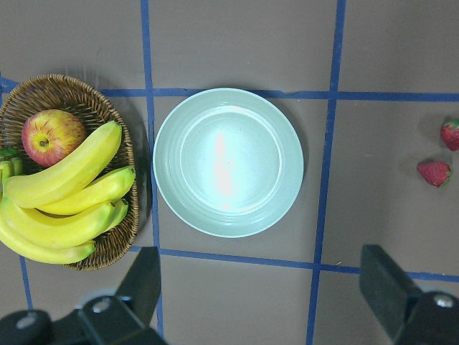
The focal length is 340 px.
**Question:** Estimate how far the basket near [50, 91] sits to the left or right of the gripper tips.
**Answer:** 26.5 centimeters left

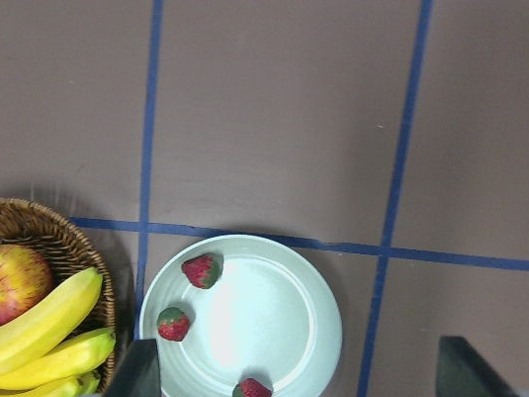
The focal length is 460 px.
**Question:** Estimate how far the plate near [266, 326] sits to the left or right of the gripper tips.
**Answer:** 1.5 centimeters left

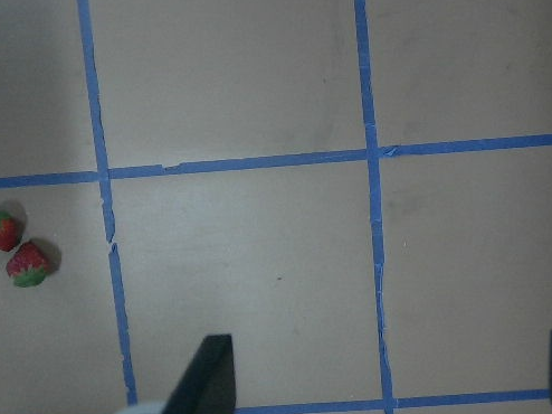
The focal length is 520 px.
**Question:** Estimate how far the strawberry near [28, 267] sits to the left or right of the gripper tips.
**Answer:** 29.6 centimeters left

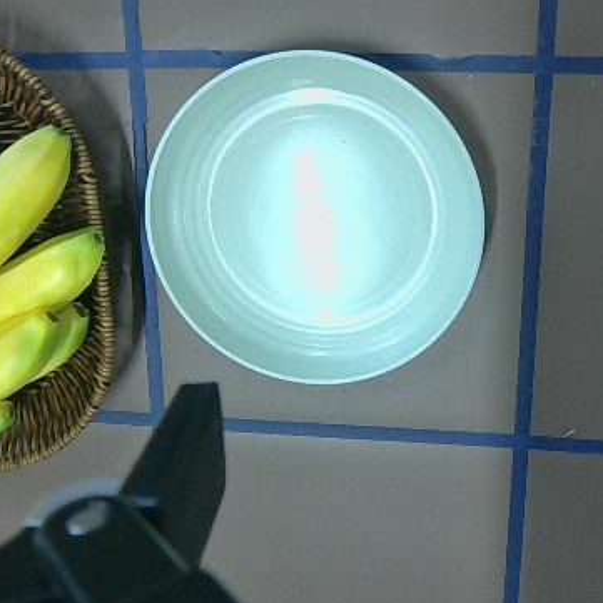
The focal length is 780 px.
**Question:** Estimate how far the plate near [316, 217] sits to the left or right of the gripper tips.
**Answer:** 6.8 centimeters left

